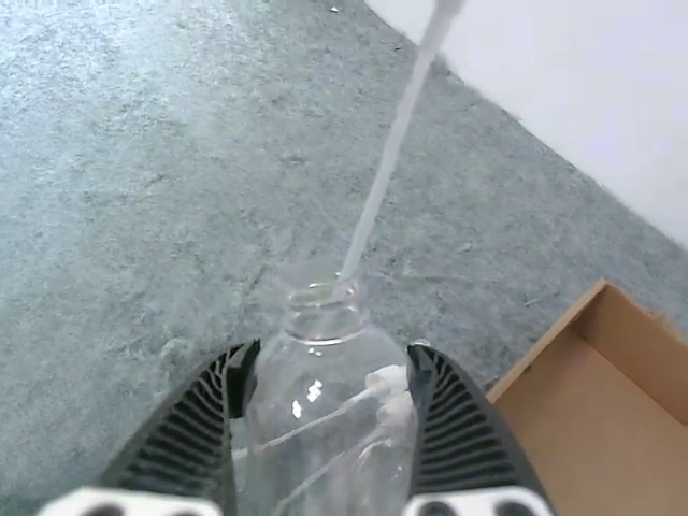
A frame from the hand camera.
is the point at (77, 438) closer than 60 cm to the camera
Yes.
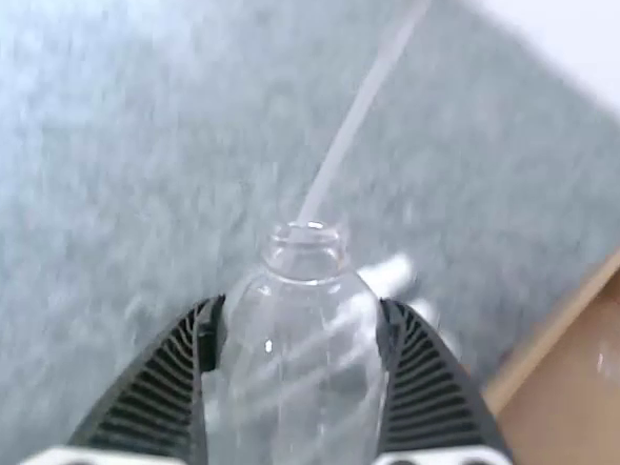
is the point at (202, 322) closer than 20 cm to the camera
Yes.
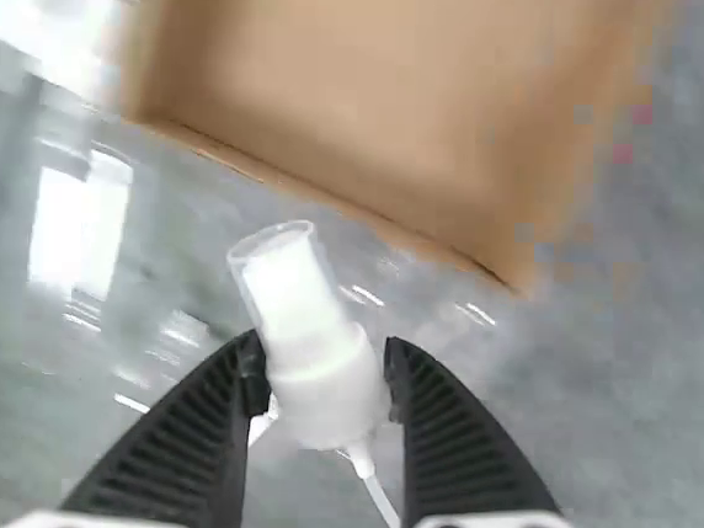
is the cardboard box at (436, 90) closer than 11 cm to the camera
No.
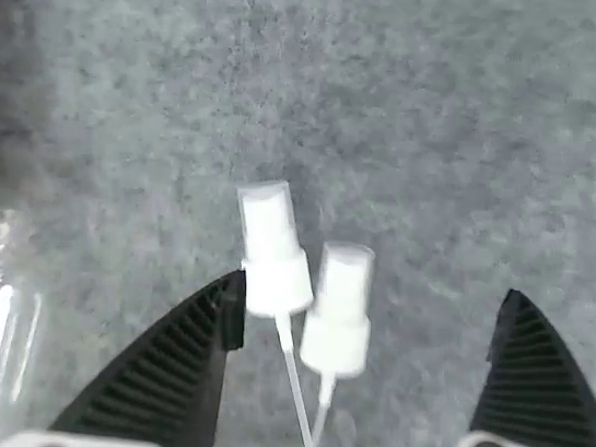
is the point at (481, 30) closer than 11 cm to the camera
No.
